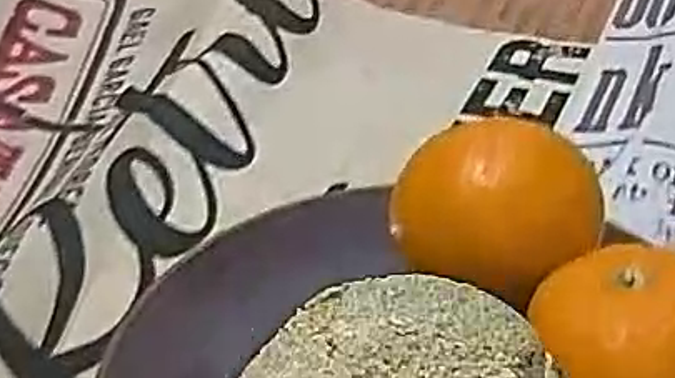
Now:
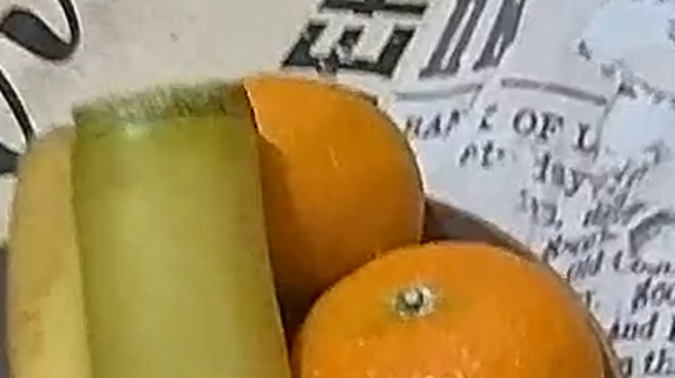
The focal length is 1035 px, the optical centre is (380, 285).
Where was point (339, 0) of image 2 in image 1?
[505, 64]
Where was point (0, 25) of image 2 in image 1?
[215, 46]
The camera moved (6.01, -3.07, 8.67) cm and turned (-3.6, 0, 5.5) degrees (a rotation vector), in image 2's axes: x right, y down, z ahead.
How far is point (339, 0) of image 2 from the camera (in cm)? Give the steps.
In image 1: (505, 64)
Lens distortion: too large to triangulate
Depth ≈ 36.2 cm
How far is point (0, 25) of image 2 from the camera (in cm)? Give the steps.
In image 1: (215, 46)
Lens distortion: too large to triangulate
Depth ≈ 36.8 cm
